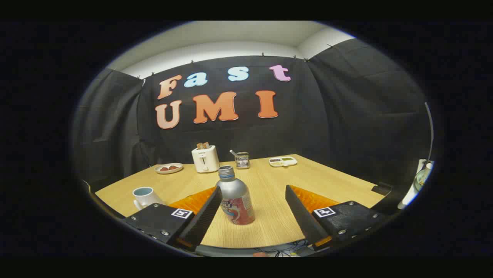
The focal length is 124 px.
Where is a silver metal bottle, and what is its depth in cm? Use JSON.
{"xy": [236, 196], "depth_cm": 20.6}
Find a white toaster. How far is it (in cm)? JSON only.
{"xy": [205, 159], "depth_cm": 66.8}
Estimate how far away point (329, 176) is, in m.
0.41
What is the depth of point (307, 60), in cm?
89.1
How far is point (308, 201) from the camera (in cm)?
9.6
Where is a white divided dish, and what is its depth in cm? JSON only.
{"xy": [283, 162], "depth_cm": 68.0}
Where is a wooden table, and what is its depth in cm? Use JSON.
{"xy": [270, 228], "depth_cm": 20.5}
